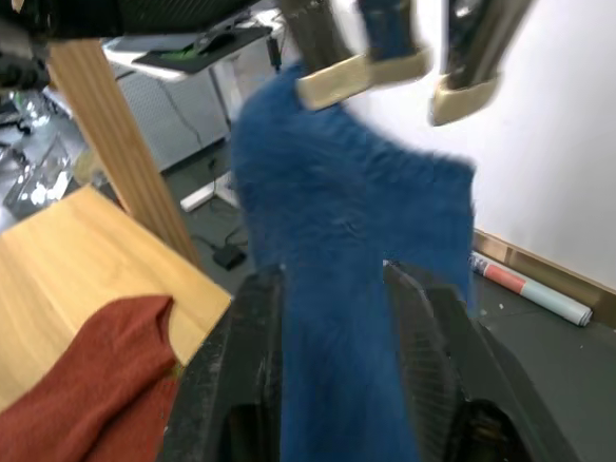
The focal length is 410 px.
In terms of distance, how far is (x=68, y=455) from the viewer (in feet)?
0.727

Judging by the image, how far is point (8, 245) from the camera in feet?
1.356

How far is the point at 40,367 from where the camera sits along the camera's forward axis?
290 millimetres

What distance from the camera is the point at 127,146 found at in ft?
1.271

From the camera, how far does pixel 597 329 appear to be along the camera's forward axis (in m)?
0.919

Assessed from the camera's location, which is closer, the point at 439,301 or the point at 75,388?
the point at 439,301

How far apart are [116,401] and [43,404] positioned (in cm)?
5.4

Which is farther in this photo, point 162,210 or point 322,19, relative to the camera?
point 162,210

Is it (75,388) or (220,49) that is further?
(220,49)

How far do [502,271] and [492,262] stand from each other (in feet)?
0.125

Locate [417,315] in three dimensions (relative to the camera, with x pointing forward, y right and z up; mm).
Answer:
(79, 21, -16)

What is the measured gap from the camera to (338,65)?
0.100 metres

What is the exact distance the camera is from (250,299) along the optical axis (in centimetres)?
7.9

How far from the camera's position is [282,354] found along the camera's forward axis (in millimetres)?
72

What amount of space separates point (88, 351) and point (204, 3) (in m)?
0.268

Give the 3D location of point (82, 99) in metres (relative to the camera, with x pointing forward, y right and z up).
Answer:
(0.344, -0.195, 0.113)

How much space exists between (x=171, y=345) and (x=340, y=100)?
23.5 cm
